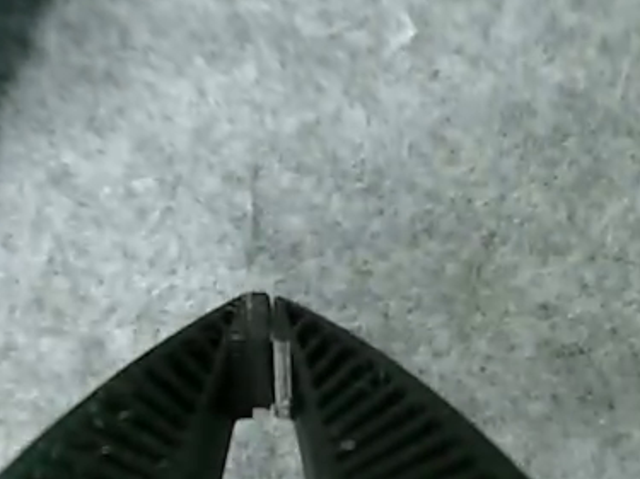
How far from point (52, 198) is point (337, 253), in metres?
~0.048 metres
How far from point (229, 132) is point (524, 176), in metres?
~0.049 metres
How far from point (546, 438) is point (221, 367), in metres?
~0.063 metres
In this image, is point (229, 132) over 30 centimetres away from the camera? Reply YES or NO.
NO
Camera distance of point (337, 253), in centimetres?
~13.1 centimetres
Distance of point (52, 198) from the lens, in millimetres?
~128 millimetres
